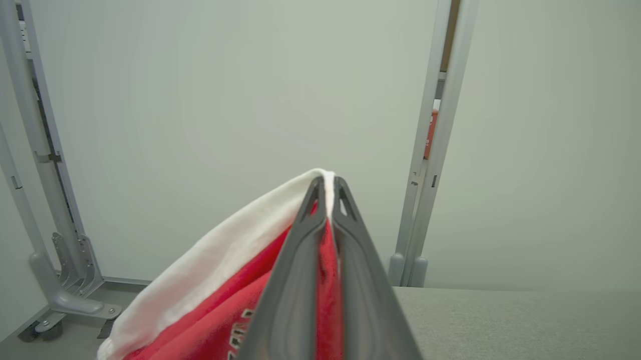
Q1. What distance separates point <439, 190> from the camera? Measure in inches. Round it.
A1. approx. 26 inches

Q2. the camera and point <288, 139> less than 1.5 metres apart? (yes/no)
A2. yes

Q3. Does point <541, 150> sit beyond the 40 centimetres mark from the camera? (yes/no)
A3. yes

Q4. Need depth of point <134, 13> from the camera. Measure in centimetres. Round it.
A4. approx. 53 centimetres

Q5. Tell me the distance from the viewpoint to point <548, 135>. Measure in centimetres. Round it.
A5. approx. 60 centimetres

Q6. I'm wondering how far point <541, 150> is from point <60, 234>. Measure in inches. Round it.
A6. approx. 54 inches

